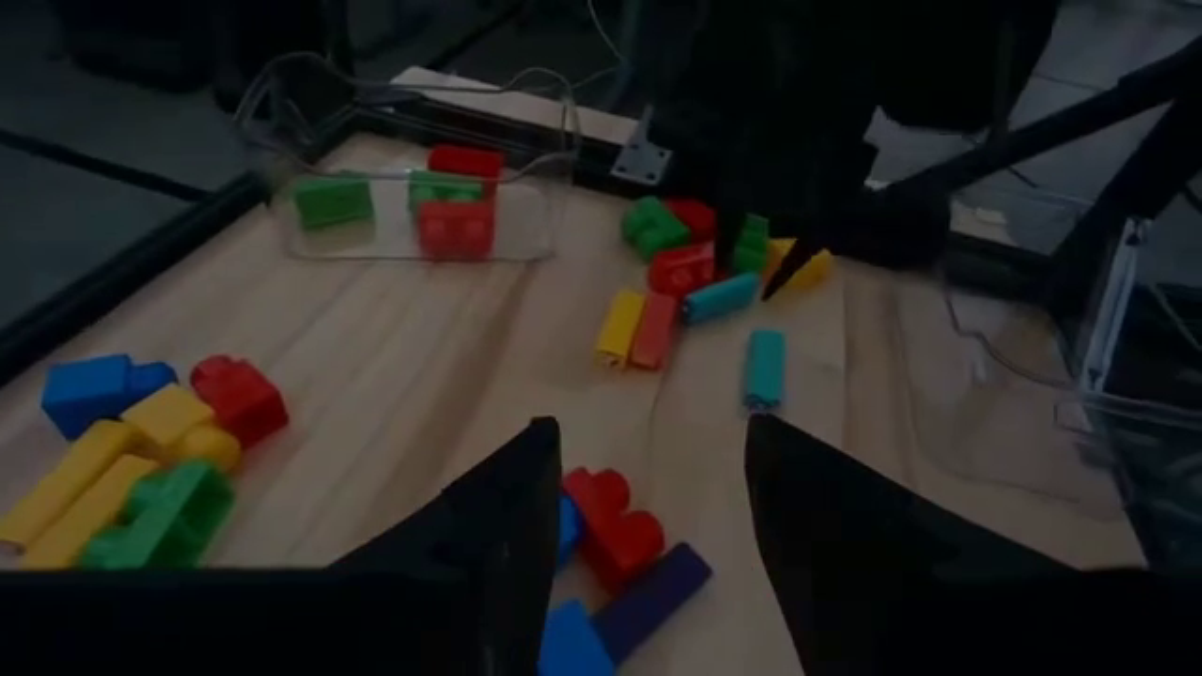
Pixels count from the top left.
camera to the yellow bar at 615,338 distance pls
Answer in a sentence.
I'd say 45.8 cm.
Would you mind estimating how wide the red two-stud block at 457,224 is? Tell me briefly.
6.1 cm, roughly.
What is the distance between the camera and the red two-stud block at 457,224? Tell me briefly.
Approximately 51.0 cm.
